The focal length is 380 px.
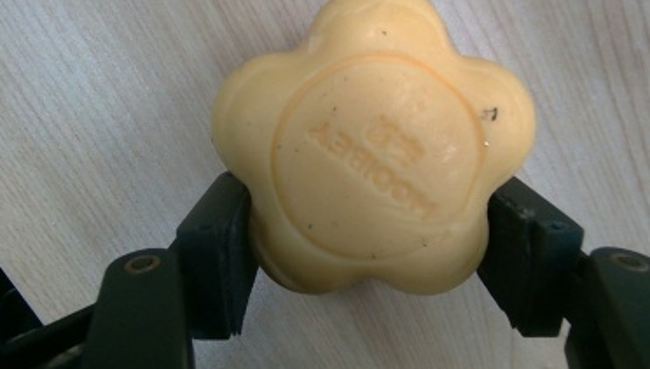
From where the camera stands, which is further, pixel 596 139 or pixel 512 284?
pixel 596 139

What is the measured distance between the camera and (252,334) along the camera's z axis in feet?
0.373

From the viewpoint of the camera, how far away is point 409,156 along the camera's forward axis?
67 mm

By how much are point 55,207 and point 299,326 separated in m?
0.077

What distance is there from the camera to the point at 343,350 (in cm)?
11.4

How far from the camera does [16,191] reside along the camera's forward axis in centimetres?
10.8

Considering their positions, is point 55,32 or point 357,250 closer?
point 357,250

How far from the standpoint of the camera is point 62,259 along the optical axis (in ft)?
0.364

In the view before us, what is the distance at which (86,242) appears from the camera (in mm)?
110

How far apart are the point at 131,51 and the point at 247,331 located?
0.084m

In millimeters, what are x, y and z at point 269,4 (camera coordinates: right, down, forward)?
(-14, -45, 96)

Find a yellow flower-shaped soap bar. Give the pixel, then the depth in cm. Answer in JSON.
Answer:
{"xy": [374, 135], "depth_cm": 6.6}

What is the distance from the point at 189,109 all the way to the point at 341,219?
5.6 cm

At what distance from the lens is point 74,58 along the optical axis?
101mm

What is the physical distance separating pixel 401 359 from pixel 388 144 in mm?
78

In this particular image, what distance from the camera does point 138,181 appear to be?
106mm

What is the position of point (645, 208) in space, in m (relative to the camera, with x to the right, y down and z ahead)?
(0.092, 0.007, 0.104)
